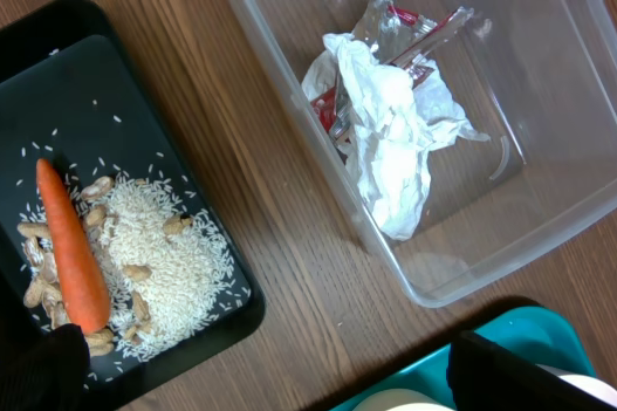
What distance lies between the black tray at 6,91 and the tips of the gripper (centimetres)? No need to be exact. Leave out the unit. 31
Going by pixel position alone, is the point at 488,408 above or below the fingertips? Below.
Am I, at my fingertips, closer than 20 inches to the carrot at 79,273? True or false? True.
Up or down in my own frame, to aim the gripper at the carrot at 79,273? down
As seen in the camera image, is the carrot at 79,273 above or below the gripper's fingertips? Above.
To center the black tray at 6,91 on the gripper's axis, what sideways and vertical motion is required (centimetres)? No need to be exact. left: 20, then up: 3
